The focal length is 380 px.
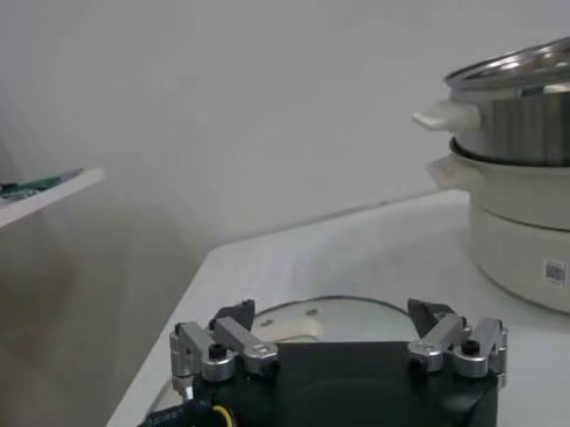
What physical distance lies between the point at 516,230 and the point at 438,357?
0.795 feet

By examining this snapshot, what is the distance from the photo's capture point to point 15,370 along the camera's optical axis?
92.3 centimetres

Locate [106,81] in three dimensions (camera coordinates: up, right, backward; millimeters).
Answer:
(231, -312, -691)

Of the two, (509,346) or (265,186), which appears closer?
(509,346)

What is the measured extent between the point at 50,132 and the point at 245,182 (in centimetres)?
37.0

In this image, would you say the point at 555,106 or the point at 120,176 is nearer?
the point at 555,106

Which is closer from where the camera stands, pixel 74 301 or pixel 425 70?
pixel 425 70

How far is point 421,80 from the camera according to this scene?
63.4 centimetres

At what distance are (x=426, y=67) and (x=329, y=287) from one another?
40.8 centimetres

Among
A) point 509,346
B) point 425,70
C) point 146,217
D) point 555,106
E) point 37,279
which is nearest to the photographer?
point 555,106

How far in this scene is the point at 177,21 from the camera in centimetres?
64.7

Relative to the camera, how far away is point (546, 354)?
297mm

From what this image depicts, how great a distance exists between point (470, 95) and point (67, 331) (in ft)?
3.027

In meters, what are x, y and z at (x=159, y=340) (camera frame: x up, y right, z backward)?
(-0.165, -0.162, -0.504)

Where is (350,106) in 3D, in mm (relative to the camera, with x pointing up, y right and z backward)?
(187, 114, -660)

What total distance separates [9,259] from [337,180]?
697mm

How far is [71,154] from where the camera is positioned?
29.18 inches

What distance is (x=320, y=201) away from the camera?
2.366ft

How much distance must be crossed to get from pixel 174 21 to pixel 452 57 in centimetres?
46.6

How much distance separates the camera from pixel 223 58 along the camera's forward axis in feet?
2.158

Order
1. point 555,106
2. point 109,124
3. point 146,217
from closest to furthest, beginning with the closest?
1. point 555,106
2. point 109,124
3. point 146,217

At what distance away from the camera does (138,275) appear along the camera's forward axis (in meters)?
0.811

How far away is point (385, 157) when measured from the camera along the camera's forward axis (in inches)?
26.85
